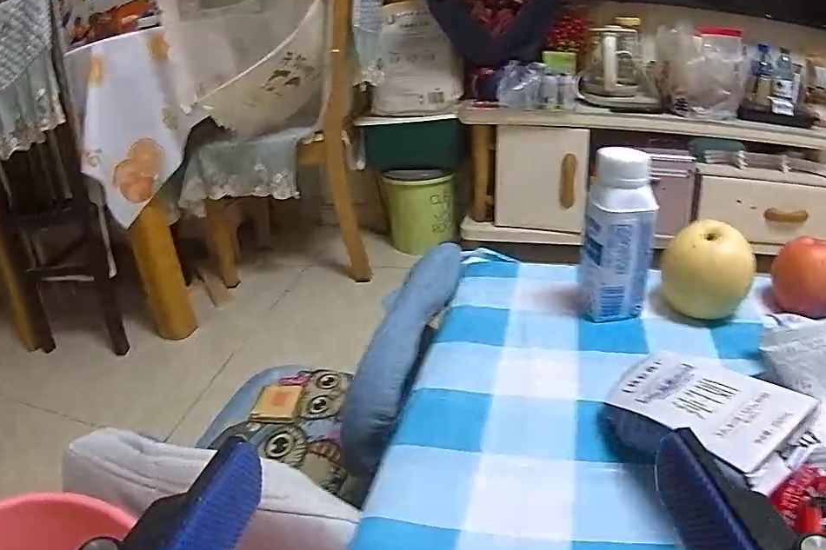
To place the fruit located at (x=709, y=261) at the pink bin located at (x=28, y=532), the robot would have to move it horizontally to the left in the image.
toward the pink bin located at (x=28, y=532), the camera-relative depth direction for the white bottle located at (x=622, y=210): closer
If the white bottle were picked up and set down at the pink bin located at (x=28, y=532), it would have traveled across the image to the left.
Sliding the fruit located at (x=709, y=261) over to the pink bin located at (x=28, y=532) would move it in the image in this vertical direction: down.
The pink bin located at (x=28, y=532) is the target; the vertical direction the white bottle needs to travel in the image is down.
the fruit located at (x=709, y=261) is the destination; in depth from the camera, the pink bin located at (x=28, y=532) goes farther
